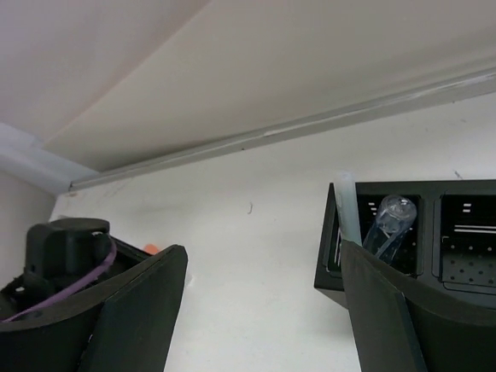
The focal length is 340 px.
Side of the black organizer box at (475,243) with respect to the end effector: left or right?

Right, I think.

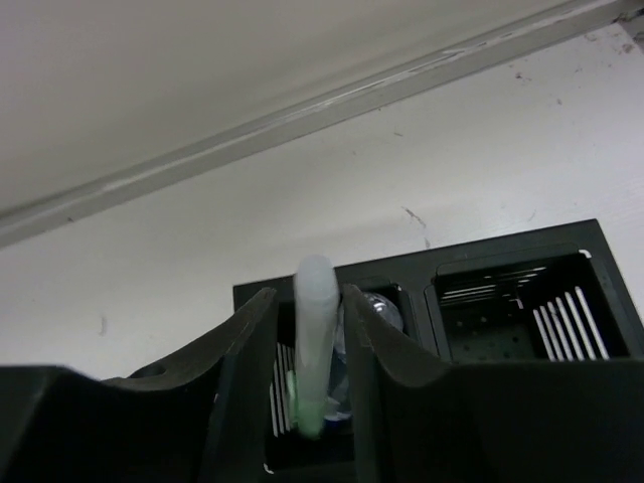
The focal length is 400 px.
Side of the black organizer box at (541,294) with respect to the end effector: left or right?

Right, I think.

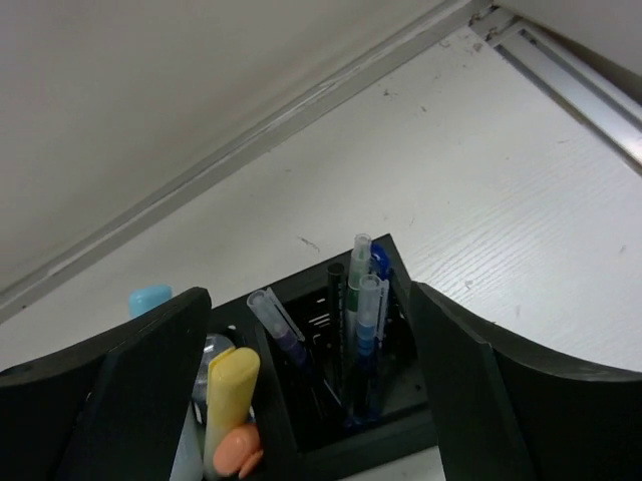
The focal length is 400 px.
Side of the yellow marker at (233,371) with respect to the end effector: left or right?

Left, I think.

